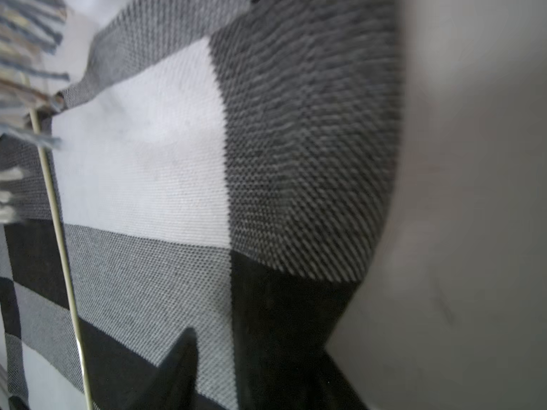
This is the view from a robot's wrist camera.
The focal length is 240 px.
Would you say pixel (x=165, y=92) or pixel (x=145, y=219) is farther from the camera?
Pixel (x=145, y=219).
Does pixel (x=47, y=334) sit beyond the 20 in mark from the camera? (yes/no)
No.
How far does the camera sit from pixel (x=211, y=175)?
3.4 in.
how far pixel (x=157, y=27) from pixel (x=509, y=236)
4.8 in.
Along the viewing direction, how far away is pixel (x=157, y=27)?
3.3 in.
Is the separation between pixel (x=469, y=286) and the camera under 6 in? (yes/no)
Yes.
